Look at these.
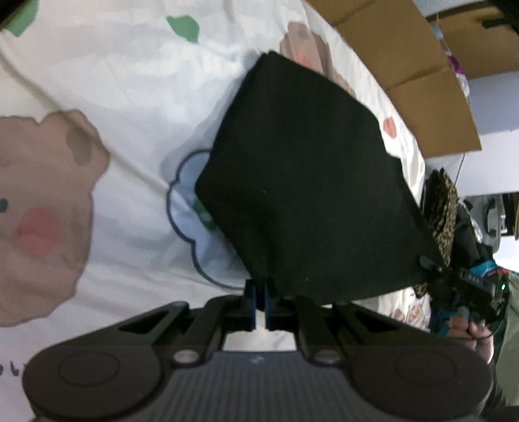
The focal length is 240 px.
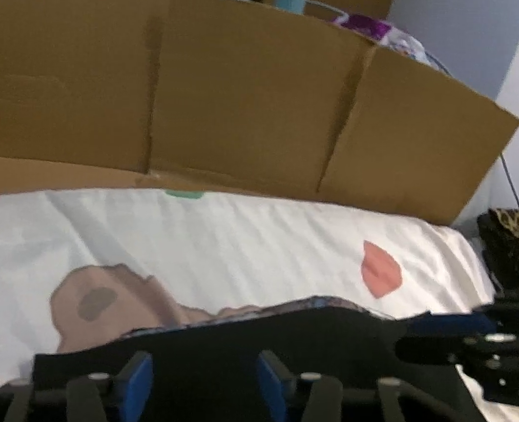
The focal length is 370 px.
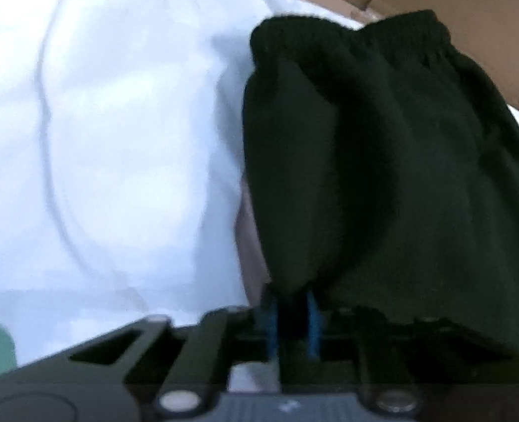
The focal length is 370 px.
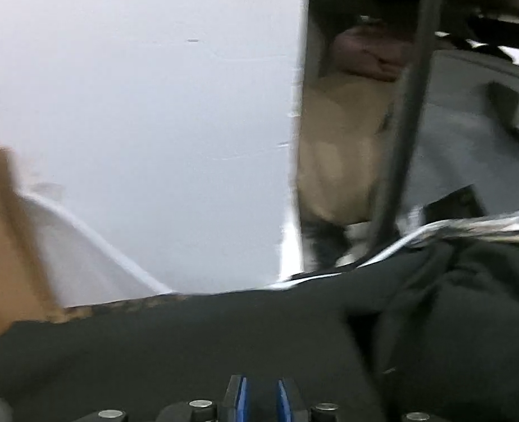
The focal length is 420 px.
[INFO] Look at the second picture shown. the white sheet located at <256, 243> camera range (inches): 13.0
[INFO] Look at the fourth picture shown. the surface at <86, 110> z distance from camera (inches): 11.2
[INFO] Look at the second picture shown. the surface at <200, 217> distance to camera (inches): 13.1
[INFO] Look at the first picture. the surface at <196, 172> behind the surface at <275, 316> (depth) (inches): 3.7
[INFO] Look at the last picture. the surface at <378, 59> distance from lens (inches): 24.5
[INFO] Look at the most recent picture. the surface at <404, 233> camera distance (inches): 18.2
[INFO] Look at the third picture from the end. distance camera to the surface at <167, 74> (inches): 13.2
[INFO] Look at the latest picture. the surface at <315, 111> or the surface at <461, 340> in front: surface at <461, 340>
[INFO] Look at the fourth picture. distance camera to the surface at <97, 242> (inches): 12.9
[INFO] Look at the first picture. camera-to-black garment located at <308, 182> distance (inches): 9.5
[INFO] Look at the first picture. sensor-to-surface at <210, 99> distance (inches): 7.9
